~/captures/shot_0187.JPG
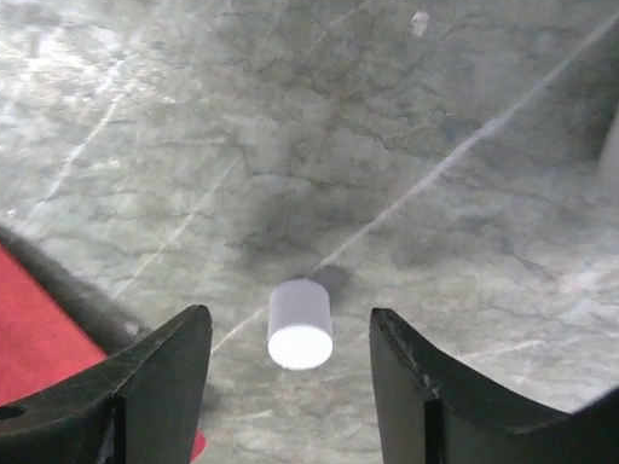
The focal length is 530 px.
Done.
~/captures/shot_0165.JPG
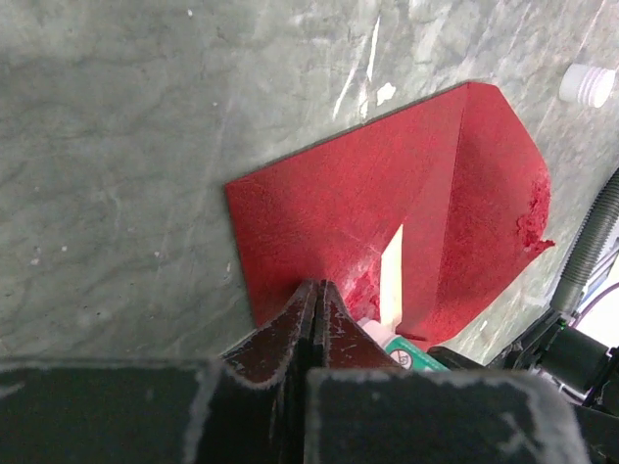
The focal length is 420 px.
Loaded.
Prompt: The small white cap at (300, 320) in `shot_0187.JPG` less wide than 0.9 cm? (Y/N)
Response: N.

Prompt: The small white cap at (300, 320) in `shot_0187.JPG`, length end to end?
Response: 2.9 cm.

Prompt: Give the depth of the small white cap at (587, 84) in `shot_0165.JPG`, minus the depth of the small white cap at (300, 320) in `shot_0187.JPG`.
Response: 6.9 cm.

